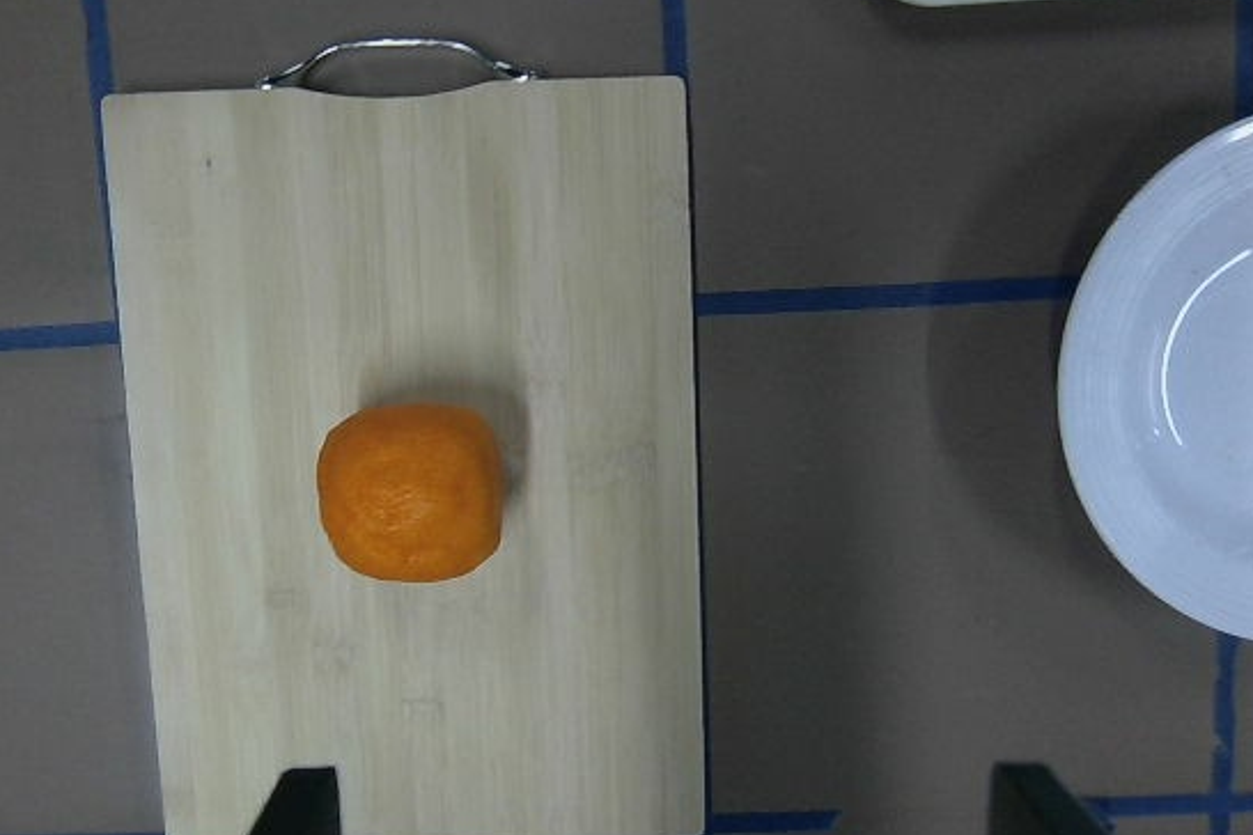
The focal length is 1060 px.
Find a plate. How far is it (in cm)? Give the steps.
Pixel: (1180, 340)
Edges: (1179, 157), (1179, 609)
Apparent size = 609 − 157 = 452 px
Real size ≈ 18.4 cm
Depth = focal length × real size ÷ apparent size = 1060 × 18.4 ÷ 452 = 43.2 cm
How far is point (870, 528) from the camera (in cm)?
47.3
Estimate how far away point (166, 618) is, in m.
0.47
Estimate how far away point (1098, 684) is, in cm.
48.1
